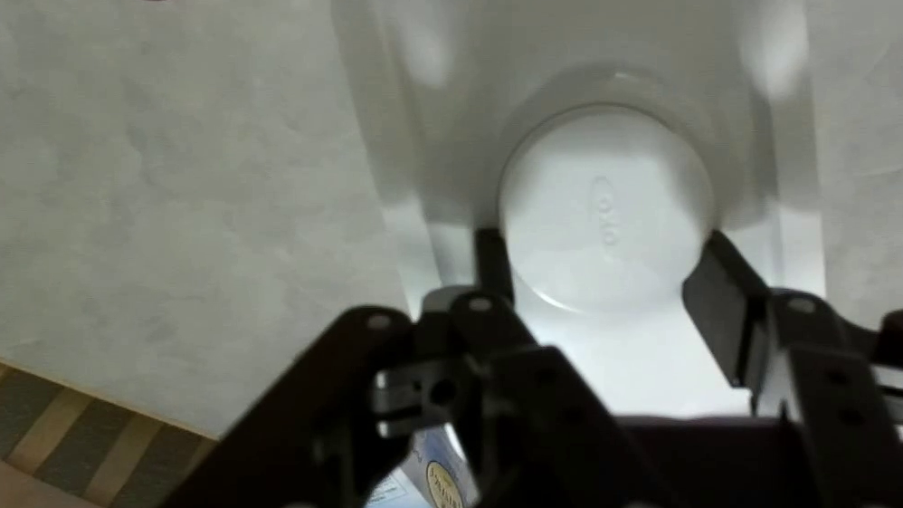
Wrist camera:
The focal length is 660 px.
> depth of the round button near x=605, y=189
15.7 cm.
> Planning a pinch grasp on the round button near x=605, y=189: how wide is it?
5.0 cm.
